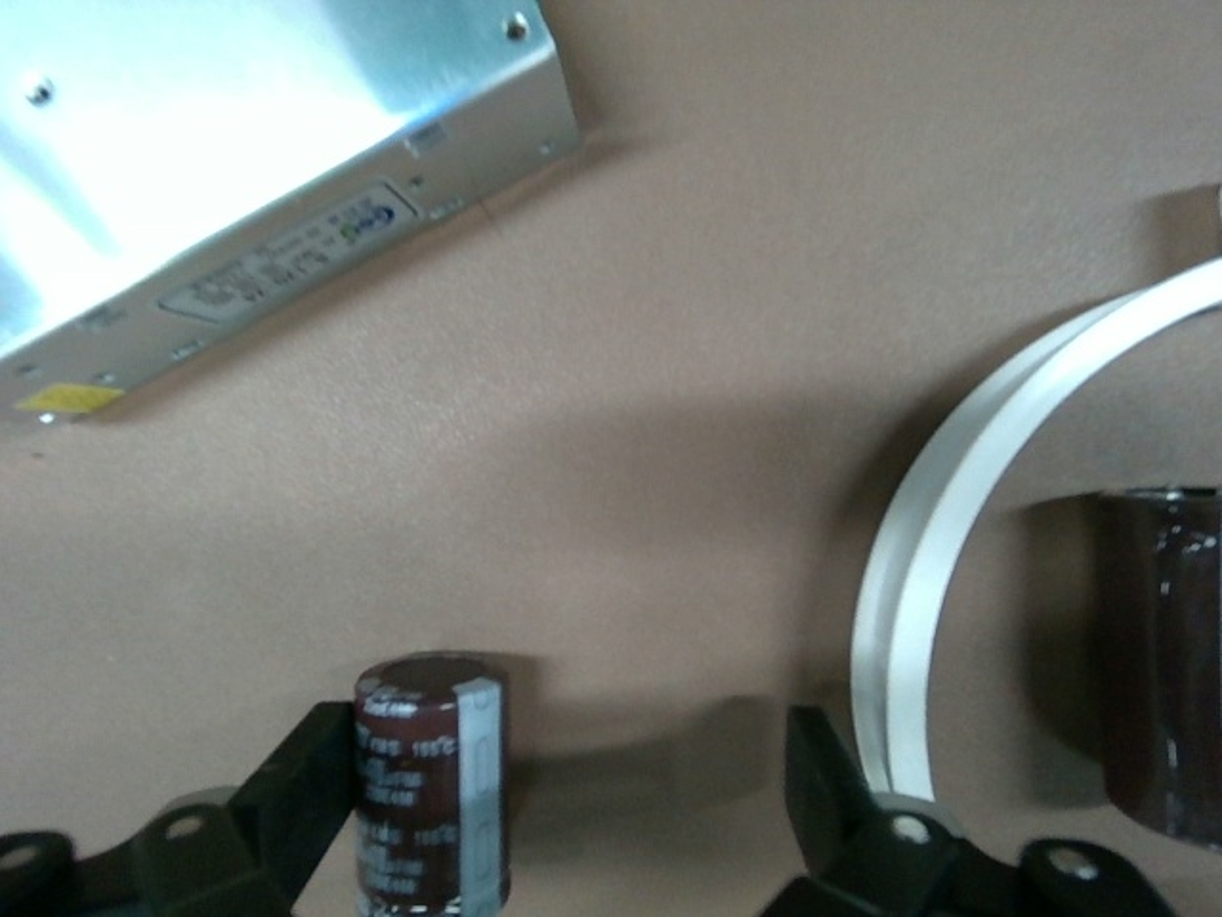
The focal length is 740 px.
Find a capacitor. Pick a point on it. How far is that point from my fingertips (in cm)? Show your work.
Where the fingertips would meet: pixel (570, 746), depth ≈ 16.4 cm
Capacitor: pixel (432, 803), depth ≈ 13.1 cm
Ahead = object depth - fingertip depth = 13.1 - 16.4 = -3.3 cm
Right of the fingertips ≈ -2.2 cm
Down from the fingertips ≈ -0.2 cm
Total distance = sqrt(ahead^2 + right^2 + down^2) = sqrt((-3.3)^2 + (-2.2)^2 + (-0.2)^2) = 4.0 cm
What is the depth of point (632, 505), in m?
0.157
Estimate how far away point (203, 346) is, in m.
0.159
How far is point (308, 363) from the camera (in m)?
0.160
